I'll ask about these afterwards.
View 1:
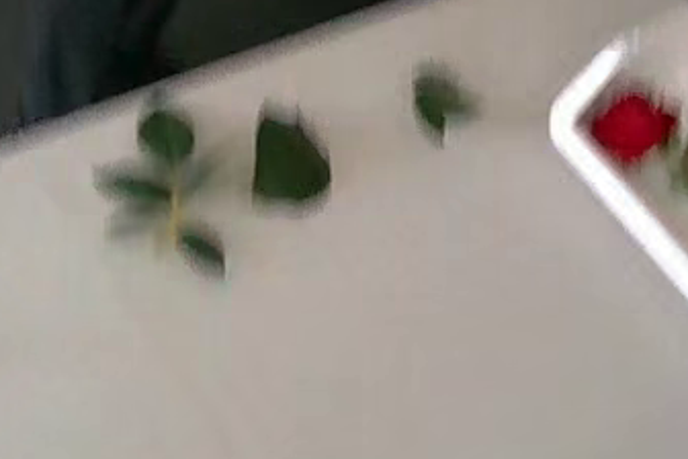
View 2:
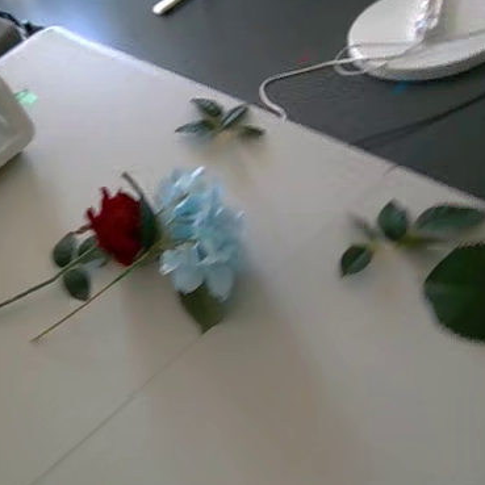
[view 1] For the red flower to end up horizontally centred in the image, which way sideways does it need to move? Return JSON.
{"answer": "left"}
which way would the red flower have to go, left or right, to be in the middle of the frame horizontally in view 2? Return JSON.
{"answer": "right"}
